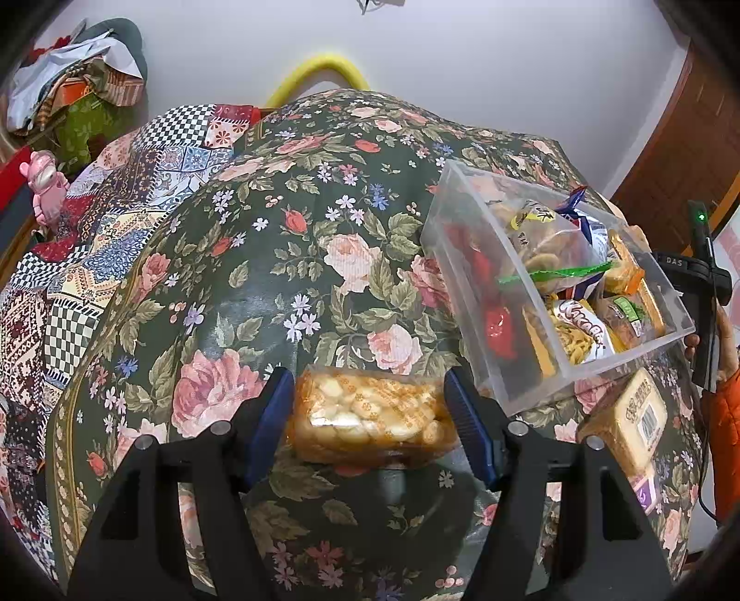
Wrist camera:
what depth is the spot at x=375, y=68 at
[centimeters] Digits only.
94.7

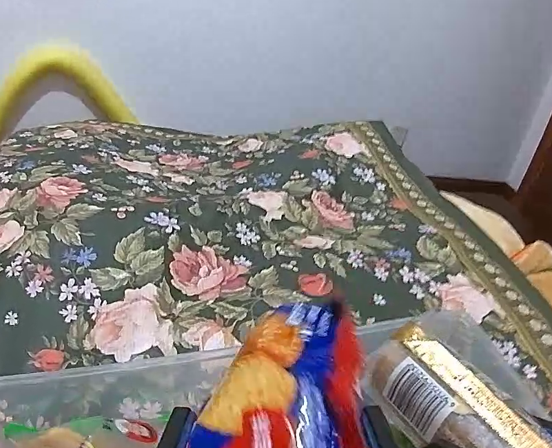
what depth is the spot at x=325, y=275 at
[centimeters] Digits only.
31.9

